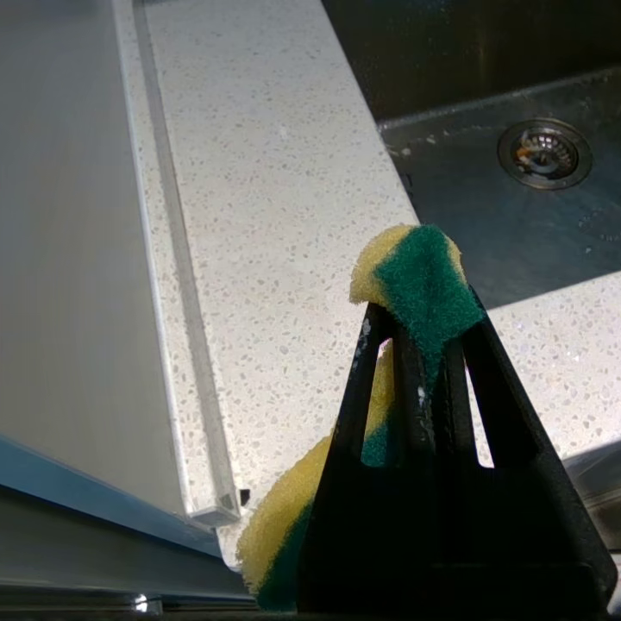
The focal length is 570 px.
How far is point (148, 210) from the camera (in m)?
0.34
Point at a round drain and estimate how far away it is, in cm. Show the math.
Pixel: (546, 158)
Endpoints: (498, 154), (590, 154)
Span in the image = 590 - 498 = 92 px
Physical span ~ 11.4 cm
Depth = focal length * physical span / span in the image = 570 * 11.4 / 92 = 70.6 cm
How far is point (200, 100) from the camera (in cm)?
45.2
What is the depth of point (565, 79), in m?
0.74
